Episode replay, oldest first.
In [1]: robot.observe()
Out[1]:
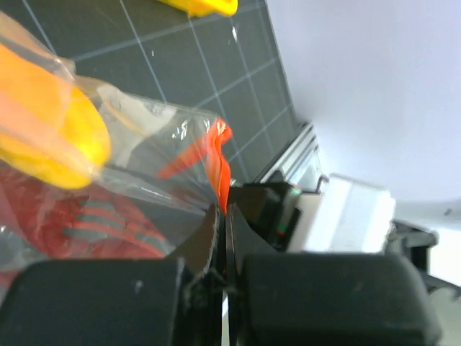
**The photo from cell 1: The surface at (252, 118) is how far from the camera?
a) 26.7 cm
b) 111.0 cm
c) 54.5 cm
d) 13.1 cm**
c

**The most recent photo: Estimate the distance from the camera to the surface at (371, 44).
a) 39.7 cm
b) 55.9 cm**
b

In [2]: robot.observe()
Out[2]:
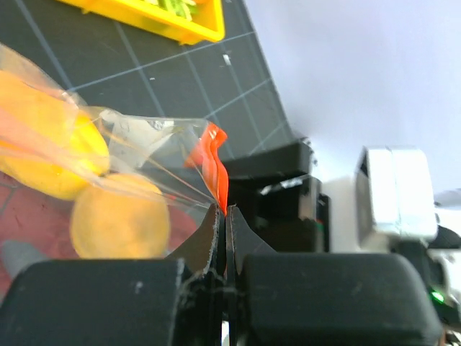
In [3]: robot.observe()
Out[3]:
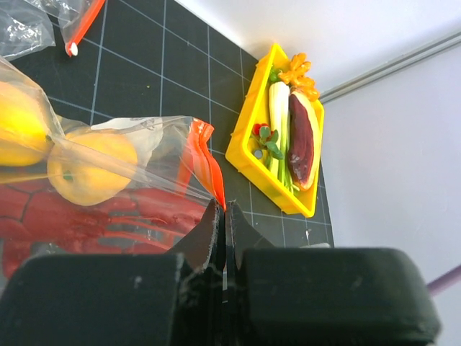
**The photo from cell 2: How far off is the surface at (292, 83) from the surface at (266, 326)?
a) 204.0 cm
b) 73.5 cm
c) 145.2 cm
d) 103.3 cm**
b

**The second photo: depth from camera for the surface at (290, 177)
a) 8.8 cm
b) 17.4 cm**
b

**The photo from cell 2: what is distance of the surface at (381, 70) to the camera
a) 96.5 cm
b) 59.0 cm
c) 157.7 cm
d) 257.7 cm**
b

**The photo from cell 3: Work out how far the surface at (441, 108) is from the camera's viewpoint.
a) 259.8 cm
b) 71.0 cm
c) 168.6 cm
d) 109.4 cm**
b

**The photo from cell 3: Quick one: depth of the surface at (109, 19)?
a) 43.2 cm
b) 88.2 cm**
a

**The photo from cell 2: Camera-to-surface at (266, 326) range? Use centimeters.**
3.0 cm

